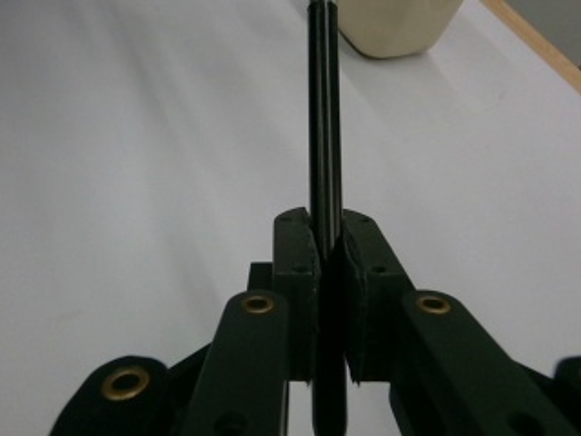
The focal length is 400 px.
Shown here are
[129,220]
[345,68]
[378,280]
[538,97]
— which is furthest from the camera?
[538,97]

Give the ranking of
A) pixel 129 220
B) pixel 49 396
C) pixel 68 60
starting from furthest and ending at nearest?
1. pixel 68 60
2. pixel 129 220
3. pixel 49 396

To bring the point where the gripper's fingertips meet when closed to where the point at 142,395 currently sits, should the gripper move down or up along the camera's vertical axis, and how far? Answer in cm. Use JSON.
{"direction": "down", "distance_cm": 1.8}

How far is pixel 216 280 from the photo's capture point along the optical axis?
6.91 inches

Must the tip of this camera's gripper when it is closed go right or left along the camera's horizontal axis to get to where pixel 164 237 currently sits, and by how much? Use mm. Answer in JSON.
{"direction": "left", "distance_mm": 66}

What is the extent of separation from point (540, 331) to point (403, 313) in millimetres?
182

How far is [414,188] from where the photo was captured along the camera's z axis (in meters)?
0.238

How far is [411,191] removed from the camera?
236 mm

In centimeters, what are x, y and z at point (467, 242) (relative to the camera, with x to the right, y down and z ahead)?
(10.1, 1.4, 22.5)

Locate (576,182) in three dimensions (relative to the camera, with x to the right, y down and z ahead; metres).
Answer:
(0.206, -0.026, 0.283)

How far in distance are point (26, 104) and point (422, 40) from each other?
26.5 cm

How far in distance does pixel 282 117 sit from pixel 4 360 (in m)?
0.182

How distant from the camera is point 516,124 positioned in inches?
11.97

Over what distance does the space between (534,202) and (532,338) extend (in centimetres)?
10.0

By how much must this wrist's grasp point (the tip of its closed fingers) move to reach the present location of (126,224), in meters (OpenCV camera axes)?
(-0.083, -0.004, 0.067)

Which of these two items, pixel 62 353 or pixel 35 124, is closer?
pixel 62 353

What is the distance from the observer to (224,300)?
0.562ft

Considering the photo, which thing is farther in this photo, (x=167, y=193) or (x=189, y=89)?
(x=189, y=89)

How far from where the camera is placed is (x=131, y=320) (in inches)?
6.21

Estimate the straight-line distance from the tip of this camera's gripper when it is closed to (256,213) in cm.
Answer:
9.2

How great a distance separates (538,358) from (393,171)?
0.407ft

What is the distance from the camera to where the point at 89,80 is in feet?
0.724

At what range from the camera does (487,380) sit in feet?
0.168

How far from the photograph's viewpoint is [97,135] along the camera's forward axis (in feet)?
0.662

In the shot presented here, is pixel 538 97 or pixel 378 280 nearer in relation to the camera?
pixel 378 280

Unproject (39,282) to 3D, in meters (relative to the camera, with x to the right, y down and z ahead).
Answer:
(-0.101, 0.026, 0.157)

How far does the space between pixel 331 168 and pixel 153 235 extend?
119mm
